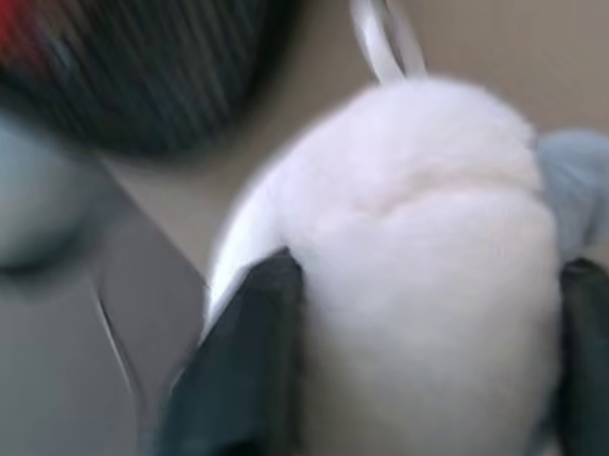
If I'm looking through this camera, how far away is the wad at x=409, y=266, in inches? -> 4.1 in
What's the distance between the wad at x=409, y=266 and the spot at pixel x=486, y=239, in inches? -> 0.5 in
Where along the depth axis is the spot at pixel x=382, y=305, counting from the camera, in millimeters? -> 104 mm
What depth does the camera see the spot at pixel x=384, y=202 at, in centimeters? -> 10.8 cm
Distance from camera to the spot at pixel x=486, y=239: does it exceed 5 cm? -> yes
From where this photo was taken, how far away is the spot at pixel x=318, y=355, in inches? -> 4.2 in
